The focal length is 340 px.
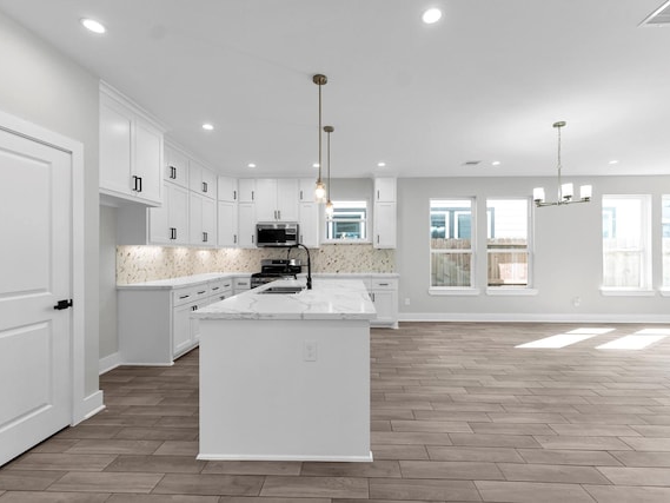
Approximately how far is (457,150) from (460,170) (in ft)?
3.86

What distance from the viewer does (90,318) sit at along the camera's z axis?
264cm

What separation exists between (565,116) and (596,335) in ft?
11.4

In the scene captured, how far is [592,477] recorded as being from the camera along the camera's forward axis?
187cm

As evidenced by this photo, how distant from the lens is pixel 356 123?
3.61m

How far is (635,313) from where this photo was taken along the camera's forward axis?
5893 mm

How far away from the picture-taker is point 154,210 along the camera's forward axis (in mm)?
3952

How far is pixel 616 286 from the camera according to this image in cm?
609

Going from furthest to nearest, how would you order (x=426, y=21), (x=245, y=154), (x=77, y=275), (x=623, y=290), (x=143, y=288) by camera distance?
1. (x=623, y=290)
2. (x=245, y=154)
3. (x=143, y=288)
4. (x=77, y=275)
5. (x=426, y=21)

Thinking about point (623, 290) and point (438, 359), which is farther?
point (623, 290)

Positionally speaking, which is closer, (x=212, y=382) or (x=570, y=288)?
(x=212, y=382)

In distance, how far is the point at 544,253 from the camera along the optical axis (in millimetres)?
6040

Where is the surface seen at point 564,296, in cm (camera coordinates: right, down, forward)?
(414, 80, 600)

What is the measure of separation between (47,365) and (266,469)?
1.63 m

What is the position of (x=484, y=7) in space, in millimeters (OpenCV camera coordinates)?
(850, -1384, 1901)

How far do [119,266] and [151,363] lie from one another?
1139 mm

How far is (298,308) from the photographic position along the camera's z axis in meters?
2.13

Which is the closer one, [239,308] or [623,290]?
[239,308]

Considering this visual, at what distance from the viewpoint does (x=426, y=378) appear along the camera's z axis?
336 centimetres

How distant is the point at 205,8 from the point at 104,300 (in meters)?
3.04

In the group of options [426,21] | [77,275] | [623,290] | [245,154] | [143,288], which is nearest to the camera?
[426,21]

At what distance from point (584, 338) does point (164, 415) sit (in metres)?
5.40

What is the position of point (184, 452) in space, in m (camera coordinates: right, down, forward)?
(-0.95, 1.27, 2.16)
